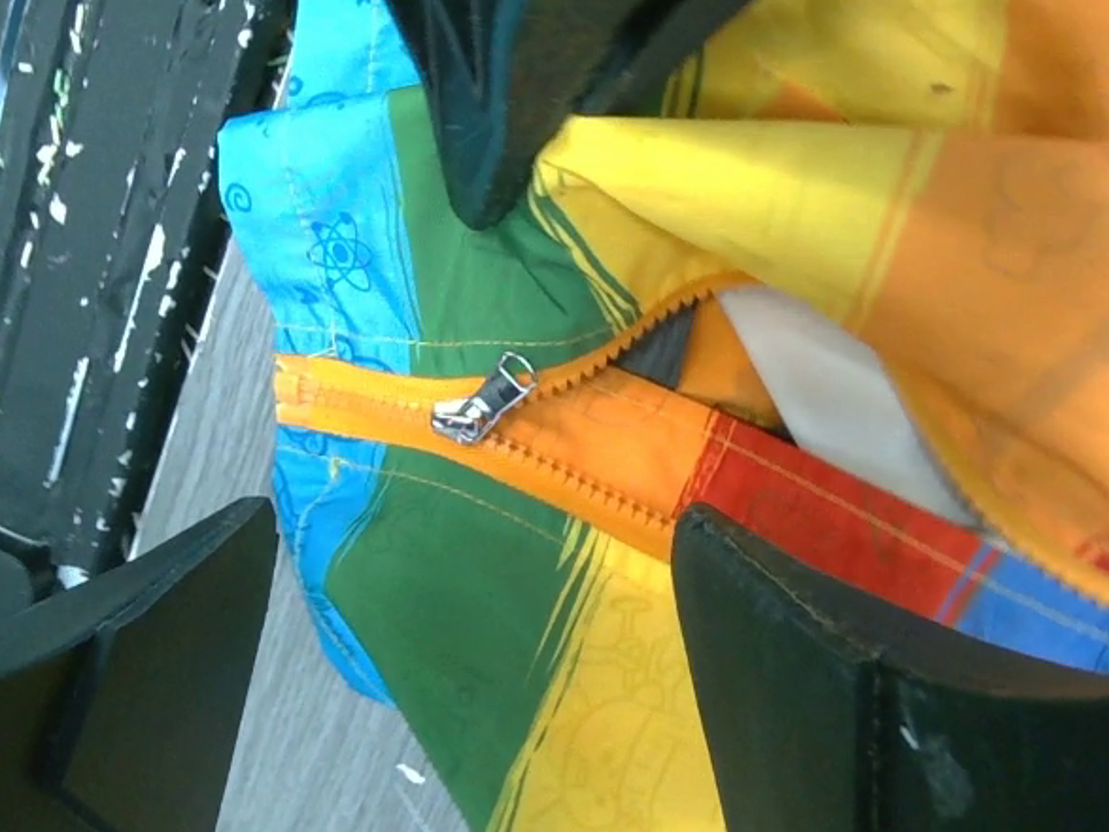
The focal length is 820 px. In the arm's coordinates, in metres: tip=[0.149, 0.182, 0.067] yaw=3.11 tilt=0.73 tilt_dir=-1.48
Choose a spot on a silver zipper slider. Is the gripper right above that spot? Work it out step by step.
Silver zipper slider: pixel (467, 415)
Where the gripper would land: (486, 476)
Gap right in the picture ≈ -0.003 m
Gap up in the picture ≈ 0.015 m
Picture right, in the arm's axes = (cos(yaw), sin(yaw)) = (cos(3.11), sin(3.11)) = (-1.000, 0.032)
Picture up, in the arm's axes = (-sin(yaw), cos(yaw)) = (-0.032, -1.000)
Move = gap right * picture right + gap up * picture up = -0.003 * (-1.000, 0.032) + 0.015 * (-0.032, -1.000) = (0.003, -0.015) m
Target = tip + move = (0.149, 0.182) + (0.003, -0.015) = (0.152, 0.167) m
Length of the move = sqrt(0.003^2 + (-0.015)^2) = 0.015 m
Lined up (within 0.02 m)? 0.015 < 0.02, so yes
